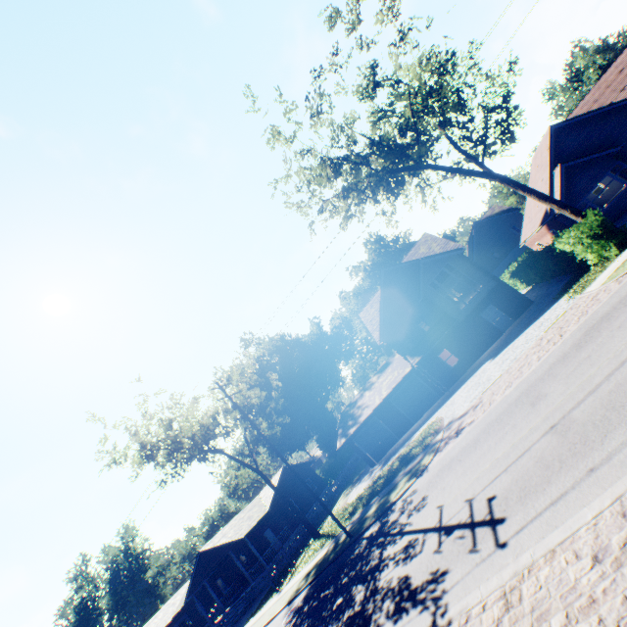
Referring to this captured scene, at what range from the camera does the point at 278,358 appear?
187 ft

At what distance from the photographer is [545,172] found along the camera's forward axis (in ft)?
81.6

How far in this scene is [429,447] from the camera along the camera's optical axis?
1764cm

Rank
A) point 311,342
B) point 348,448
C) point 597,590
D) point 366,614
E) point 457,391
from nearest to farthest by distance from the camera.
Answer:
point 597,590 < point 366,614 < point 457,391 < point 348,448 < point 311,342

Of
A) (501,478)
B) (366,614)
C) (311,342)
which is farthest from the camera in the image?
(311,342)

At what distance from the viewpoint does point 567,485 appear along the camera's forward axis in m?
6.55

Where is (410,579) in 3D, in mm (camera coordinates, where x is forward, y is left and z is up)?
(8922, -2774, -7570)

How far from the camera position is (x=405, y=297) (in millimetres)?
28594

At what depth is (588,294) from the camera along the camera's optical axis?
48.3 feet

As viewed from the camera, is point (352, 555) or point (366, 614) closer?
point (366, 614)

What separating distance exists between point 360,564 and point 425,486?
4255 millimetres

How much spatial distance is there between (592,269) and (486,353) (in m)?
9.77

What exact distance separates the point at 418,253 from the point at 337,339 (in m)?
33.0

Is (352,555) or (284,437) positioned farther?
(284,437)

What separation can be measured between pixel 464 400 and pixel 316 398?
135 ft

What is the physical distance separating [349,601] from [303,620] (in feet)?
14.5

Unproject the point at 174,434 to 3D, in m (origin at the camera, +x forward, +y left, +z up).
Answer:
(28.80, 12.73, -11.11)

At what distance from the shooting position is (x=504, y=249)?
52.3 m

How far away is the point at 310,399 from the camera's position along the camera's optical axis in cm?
5922

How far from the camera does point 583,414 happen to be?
796cm

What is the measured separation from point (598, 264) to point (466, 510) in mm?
16185

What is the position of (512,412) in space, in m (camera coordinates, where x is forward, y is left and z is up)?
(11.76, -7.48, -3.73)

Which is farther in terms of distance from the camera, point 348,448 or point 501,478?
point 348,448
